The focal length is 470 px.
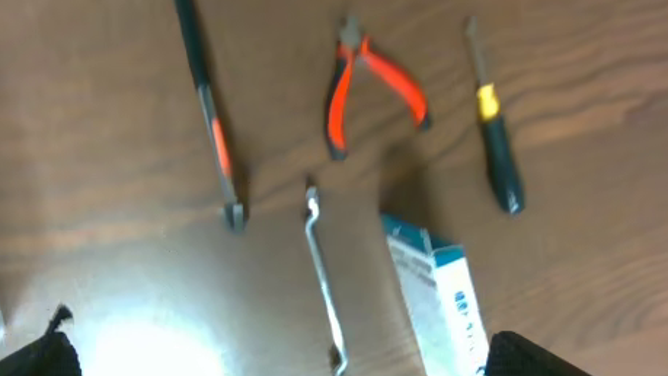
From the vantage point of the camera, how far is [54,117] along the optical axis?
12.05 inches

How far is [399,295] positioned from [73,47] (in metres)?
0.30

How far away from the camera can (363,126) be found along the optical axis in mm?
358

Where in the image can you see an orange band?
[221, 153]

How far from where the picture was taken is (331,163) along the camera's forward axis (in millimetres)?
355

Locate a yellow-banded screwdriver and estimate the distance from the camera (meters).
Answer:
[491,118], 0.367 meters

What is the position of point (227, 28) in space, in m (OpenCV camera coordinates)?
(-0.075, -0.112, 0.328)

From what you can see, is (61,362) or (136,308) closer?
(61,362)

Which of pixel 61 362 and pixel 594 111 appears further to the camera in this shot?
pixel 594 111

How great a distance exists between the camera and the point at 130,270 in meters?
0.33

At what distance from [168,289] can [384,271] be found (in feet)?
0.54

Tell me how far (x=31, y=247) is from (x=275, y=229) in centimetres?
17.6

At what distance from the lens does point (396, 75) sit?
0.36 meters

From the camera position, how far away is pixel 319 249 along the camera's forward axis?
0.36 m

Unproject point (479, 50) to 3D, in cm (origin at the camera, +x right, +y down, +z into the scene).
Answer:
(10.8, -10.3, 37.2)

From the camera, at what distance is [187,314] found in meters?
0.34

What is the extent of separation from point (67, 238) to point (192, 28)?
173 mm

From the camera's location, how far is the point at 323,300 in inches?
14.37

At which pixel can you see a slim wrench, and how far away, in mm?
[322, 287], 363 mm

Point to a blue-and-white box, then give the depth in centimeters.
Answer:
[435,318], 32.6 centimeters
